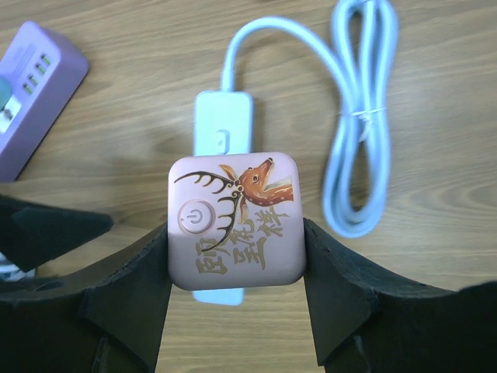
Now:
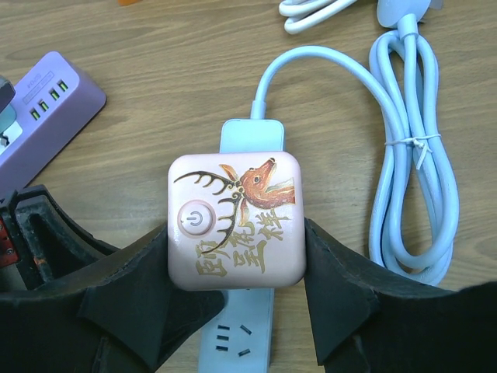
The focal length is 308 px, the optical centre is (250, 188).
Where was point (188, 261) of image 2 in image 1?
moved
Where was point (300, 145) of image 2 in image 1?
[268, 109]
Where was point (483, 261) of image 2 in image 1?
[414, 209]
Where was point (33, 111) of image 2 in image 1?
[25, 85]
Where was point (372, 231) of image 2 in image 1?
[325, 191]
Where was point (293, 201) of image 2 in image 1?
moved
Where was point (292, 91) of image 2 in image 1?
[260, 54]
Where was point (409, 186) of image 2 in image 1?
[361, 147]
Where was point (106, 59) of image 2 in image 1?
[80, 20]
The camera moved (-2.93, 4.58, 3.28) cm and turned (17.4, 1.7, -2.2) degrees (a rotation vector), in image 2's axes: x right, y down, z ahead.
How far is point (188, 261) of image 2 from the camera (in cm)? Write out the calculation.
Match in image 1: it moved, so can't triangulate
Depth ≈ 12.0 cm
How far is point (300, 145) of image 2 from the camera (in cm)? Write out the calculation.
Match in image 1: (268, 109)
Lens distortion: small
With the camera's turn undone = (268, 109) rotated by (-17.4, -1.7, 2.2) degrees = (260, 205)
Disparity in y = 205 - 145 = 60 px
Pixels from centre = 205 - 188 = 17 px
Depth = (focal length · move down - pixels from centre · move ahead) / disparity = (308 · 4.58 - 17 · 3.28) / 60 = (1410.64 - 55.76) / 60 = 1354.88 / 60 = 22.6 cm
